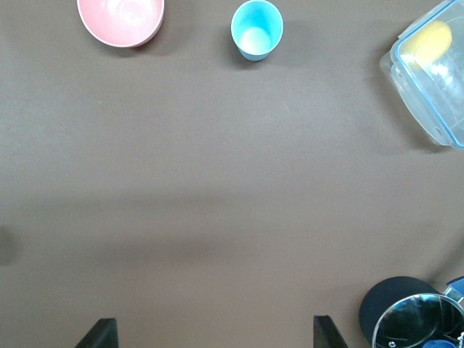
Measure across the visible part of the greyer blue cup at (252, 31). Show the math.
Actual size ≈ 7.9 cm
Edges: (235, 41), (281, 15)
Apparent size = √((281 - 235)² + (41 - 15)²) = 53 px
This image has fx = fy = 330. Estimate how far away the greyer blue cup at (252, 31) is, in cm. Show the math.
Depth = focal length × actual size / apparent size = 330 × 7.9 / 53 = 49.2 cm
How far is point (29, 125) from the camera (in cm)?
59.0
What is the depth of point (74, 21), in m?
0.56
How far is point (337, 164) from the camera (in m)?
0.59
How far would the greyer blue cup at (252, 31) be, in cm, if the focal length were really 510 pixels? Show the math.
Depth = focal length × actual size / apparent size = 510 × 7.9 / 53 = 76.0 cm
